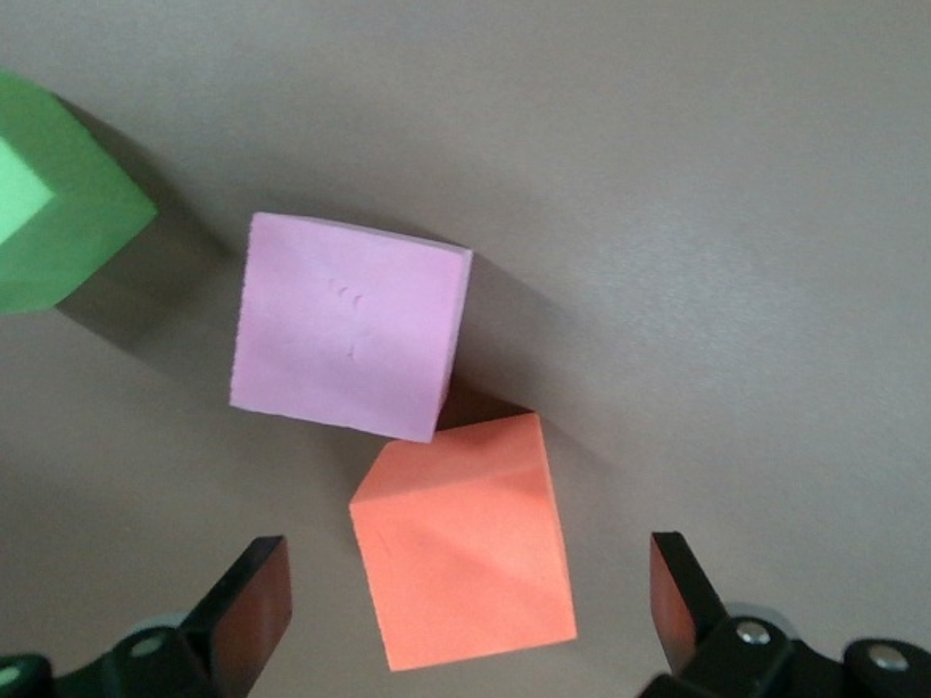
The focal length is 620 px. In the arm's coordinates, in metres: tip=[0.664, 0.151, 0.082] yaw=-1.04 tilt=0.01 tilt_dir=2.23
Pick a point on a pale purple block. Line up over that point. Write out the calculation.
Pale purple block: at (351, 309)
Where the gripper would land: (477, 501)
Offset right in the picture ≈ -0.035 m
Offset up in the picture ≈ 0.061 m
Picture right, in the arm's axes = (cos(yaw), sin(yaw)) = (cos(-1.04), sin(-1.04)) = (0.506, -0.862)
Picture up, in the arm's axes = (-sin(yaw), cos(yaw)) = (0.862, 0.506)
Move = offset right × picture right + offset up × picture up = -0.035 × (0.506, -0.862) + 0.061 × (0.862, 0.506) = (0.035, 0.061) m
Goal = tip + move = (0.664, 0.151) + (0.035, 0.061) = (0.699, 0.212) m
Length of the move = √(0.035² + 0.061²) = 0.070 m
Lined up already (within 0.02 m)? 0.070 ≥ 0.02, so no
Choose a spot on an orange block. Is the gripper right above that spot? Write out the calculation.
Orange block: at (456, 527)
Where the gripper would land: (477, 501)
Offset right in the picture ≈ -0.006 m
Offset up in the picture ≈ -0.008 m
Picture right, in the arm's axes = (cos(yaw), sin(yaw)) = (cos(-1.04), sin(-1.04)) = (0.506, -0.862)
Picture up, in the arm's axes = (-sin(yaw), cos(yaw)) = (0.862, 0.506)
Move = offset right × picture right + offset up × picture up = -0.006 × (0.506, -0.862) + (-0.008) × (0.862, 0.506) = (-0.010, 0.001) m
Goal = tip + move = (0.664, 0.151) + (-0.010, 0.001) = (0.654, 0.152) m
Length of the move = √((-0.010)² + 0.001²) = 0.010 m
Lined up (within 0.02 m)? 0.010 < 0.02, so yes
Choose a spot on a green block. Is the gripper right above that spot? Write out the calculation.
Green block: at (72, 209)
Where the gripper would land: (477, 501)
Offset right in the picture ≈ -0.125 m
Offset up in the picture ≈ 0.092 m
Picture right, in the arm's axes = (cos(yaw), sin(yaw)) = (cos(-1.04), sin(-1.04)) = (0.506, -0.862)
Picture up, in the arm's axes = (-sin(yaw), cos(yaw)) = (0.862, 0.506)
Move = offset right × picture right + offset up × picture up = -0.125 × (0.506, -0.862) + 0.092 × (0.862, 0.506) = (0.016, 0.154) m
Goal = tip + move = (0.664, 0.151) + (0.016, 0.154) = (0.680, 0.305) m
Length of the move = √(0.016² + 0.154²) = 0.155 m
Lined up (within 0.02 m)? 0.155 ≥ 0.02, so no
